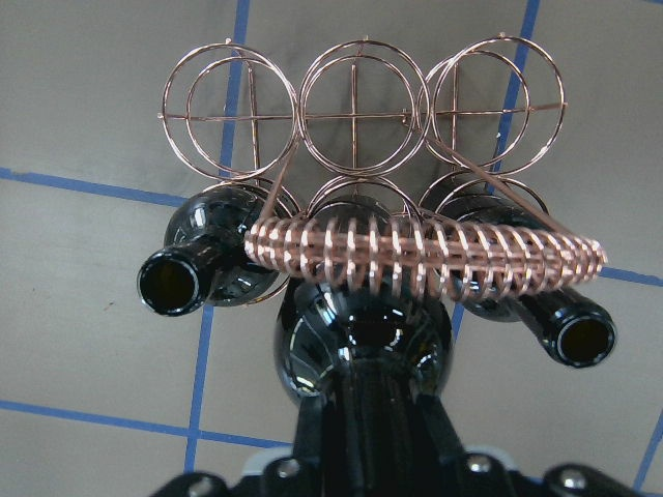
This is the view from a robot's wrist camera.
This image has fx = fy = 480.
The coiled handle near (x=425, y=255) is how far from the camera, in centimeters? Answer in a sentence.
Along the camera's viewing axis, the coiled handle near (x=425, y=255) is 11.9 cm out.

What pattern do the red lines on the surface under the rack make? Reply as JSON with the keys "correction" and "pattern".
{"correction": "The lines are blue, not red.", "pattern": "grid"}

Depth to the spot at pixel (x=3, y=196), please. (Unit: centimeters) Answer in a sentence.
The camera sees the spot at pixel (x=3, y=196) at a depth of 43.2 cm.

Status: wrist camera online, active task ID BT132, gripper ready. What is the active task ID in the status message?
The active task ID is BT132.

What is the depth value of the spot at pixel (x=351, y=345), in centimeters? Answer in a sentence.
The photo places the spot at pixel (x=351, y=345) at a depth of 16.5 cm.

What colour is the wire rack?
The wire rack is a copper or rose-gold colour.

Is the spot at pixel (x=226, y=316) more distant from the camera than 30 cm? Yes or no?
yes

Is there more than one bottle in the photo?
Yes, there is more than one bottle in the photo.

